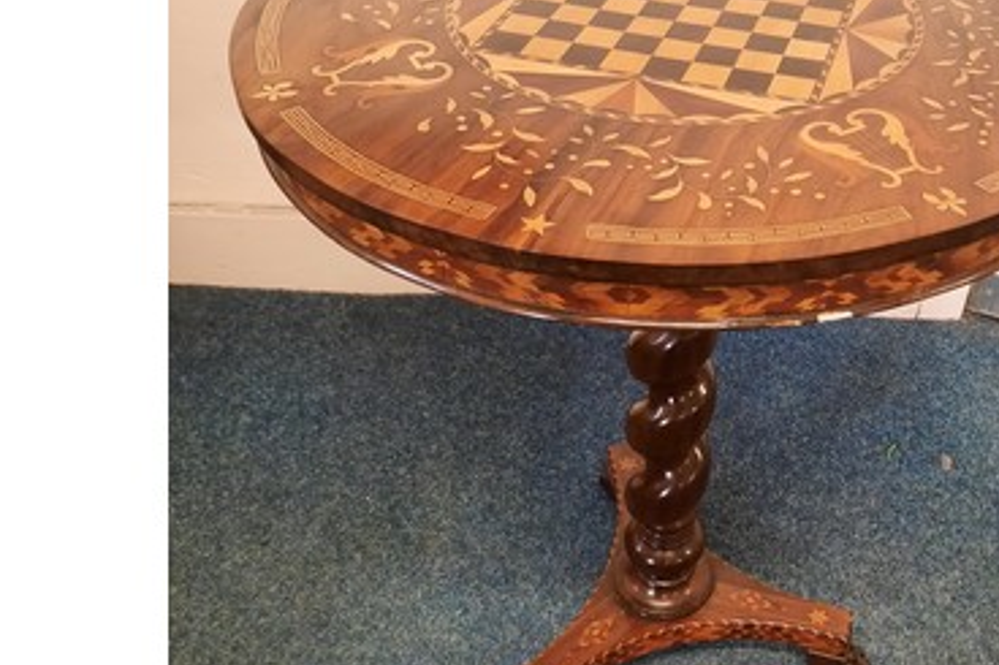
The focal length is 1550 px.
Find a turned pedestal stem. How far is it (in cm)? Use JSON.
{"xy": [669, 476], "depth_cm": 145.5}
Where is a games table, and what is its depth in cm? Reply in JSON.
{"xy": [680, 156], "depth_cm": 109.6}
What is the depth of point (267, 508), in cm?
167.7
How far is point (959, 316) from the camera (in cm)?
200.3
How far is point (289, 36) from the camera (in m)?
1.209
